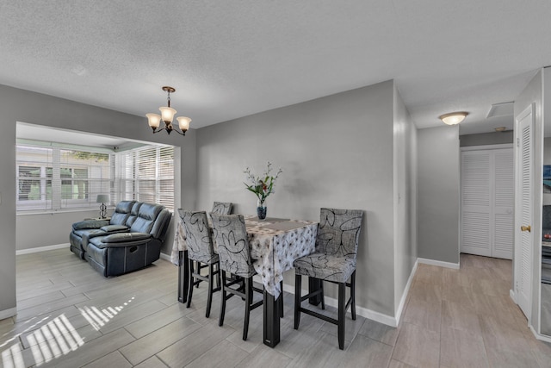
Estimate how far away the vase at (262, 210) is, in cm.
305.3
